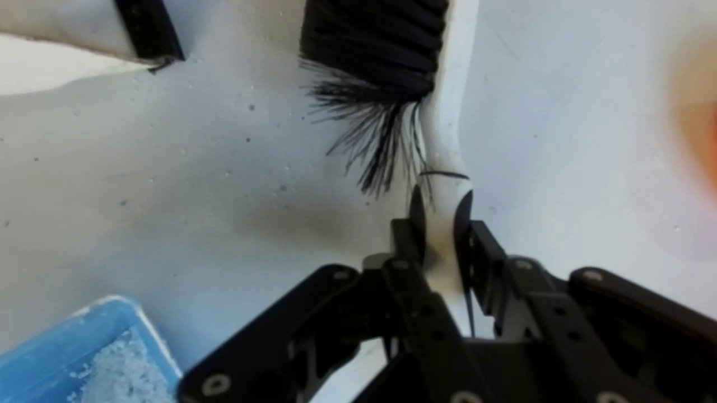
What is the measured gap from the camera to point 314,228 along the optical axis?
0.173 m

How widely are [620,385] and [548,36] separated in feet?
0.652

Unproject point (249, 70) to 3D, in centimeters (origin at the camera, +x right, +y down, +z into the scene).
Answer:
(-4.8, -5.7, 17.7)

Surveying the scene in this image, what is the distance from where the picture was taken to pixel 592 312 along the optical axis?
0.115 meters

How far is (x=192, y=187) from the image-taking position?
164 mm

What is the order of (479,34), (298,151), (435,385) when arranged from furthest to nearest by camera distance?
(479,34) > (298,151) > (435,385)

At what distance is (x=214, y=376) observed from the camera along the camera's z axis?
0.270 feet

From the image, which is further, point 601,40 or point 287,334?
point 601,40

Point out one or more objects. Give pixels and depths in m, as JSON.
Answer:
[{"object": "scoop", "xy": [48, 352], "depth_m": 0.129}]

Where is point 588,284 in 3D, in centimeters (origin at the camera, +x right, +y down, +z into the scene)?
(6.4, 2.3, 11.6)

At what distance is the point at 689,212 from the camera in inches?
8.87

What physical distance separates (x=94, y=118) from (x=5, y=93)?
0.031 metres

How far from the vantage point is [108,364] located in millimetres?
148

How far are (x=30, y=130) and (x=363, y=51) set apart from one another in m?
0.129

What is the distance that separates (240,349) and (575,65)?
0.220m

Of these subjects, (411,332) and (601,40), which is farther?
(601,40)

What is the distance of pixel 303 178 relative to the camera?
6.89 inches

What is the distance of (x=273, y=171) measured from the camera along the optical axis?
17.2cm
